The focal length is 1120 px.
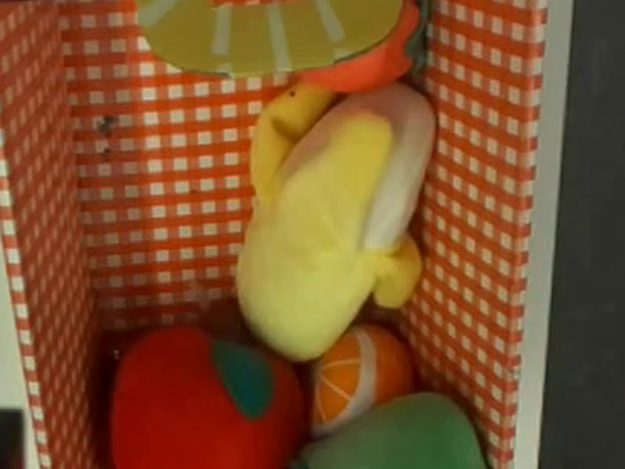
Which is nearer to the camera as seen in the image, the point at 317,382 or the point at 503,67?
the point at 503,67

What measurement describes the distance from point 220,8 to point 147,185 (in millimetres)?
143

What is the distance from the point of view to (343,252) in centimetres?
42.8

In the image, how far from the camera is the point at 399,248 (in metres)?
0.451

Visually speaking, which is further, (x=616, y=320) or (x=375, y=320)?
(x=616, y=320)

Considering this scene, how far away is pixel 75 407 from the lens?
0.436 meters

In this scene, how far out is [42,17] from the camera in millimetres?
400

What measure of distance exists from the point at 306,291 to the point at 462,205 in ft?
0.216

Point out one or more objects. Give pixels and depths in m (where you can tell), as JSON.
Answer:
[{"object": "red fruit", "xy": [207, 423], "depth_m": 0.434}, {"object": "red berry", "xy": [369, 64]}, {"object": "banana", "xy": [323, 231], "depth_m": 0.424}, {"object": "small orange", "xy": [359, 375], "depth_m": 0.477}]

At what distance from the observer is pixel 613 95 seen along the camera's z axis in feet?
4.589

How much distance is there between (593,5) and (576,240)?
0.292m

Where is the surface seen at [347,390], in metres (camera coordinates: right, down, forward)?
(0.014, 0.065, 0.475)

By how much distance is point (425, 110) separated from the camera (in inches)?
16.95

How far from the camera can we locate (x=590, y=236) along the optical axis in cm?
147.4

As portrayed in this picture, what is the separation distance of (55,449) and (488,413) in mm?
166

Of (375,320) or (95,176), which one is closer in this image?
(95,176)

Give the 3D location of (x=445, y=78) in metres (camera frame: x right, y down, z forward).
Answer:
(0.046, -0.056, 0.426)

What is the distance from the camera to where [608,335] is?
154.7cm
